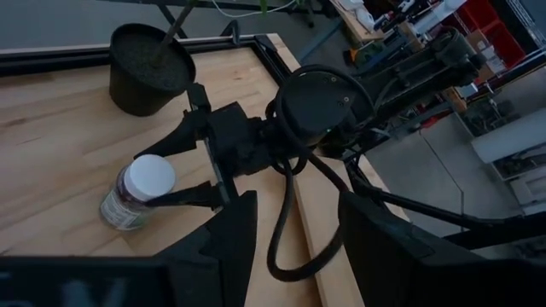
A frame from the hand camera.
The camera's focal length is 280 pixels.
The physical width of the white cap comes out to 50 millimetres.
